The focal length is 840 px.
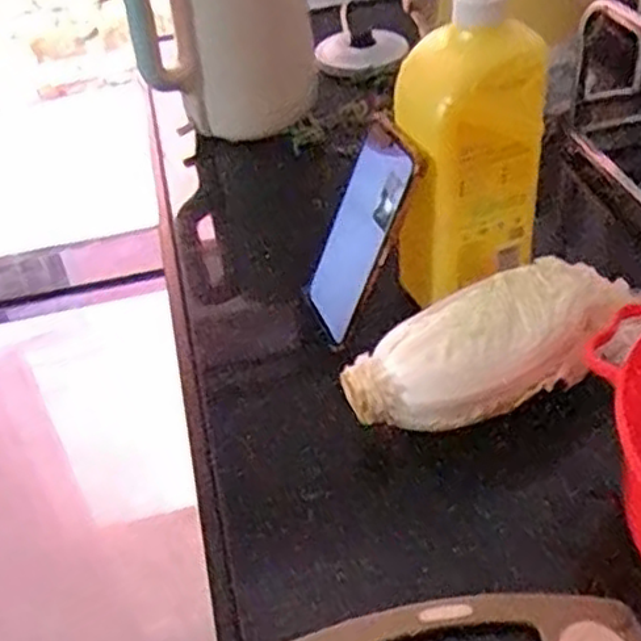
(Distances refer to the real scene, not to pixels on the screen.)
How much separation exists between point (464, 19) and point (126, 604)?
1247mm

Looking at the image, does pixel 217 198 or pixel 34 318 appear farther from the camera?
pixel 34 318

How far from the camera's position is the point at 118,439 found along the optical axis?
2.00 meters

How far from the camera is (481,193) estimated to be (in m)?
0.57

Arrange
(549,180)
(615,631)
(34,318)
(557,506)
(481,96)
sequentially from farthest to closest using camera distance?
1. (34,318)
2. (549,180)
3. (557,506)
4. (481,96)
5. (615,631)

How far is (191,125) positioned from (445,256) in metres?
0.40

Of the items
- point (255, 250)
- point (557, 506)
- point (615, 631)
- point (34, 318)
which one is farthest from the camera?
point (34, 318)

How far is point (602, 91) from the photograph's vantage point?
2.632ft

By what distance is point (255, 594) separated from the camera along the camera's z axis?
1.853 ft

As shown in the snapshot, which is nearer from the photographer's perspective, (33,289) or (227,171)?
(227,171)

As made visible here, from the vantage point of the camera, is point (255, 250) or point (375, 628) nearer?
point (375, 628)

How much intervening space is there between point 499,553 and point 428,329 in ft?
0.56

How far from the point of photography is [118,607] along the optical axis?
147.6cm

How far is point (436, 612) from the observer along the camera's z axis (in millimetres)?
461

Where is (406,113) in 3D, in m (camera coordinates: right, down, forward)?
(0.057, -0.137, 0.551)

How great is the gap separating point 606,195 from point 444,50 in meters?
0.41

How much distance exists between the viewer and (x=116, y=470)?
78.00 inches

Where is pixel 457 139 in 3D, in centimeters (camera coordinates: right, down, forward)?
(8.7, -11.5, 53.0)

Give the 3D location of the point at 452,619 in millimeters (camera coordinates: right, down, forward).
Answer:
(71, 160, 460)

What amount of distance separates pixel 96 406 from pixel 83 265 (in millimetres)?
503

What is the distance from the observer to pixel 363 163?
0.60 m

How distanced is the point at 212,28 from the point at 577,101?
0.36 m

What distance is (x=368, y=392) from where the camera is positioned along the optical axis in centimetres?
52.7
